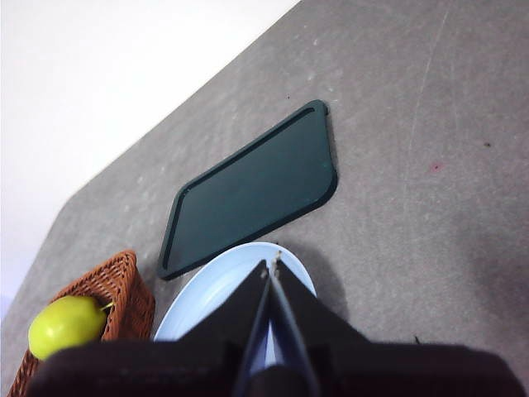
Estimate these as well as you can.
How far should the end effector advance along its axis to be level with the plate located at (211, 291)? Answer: It's 8.0 inches.
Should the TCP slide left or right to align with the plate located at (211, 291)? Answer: Left, I think.
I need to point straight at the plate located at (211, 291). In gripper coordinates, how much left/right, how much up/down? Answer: You'd move 2.4 inches to the left and 6.1 inches down.
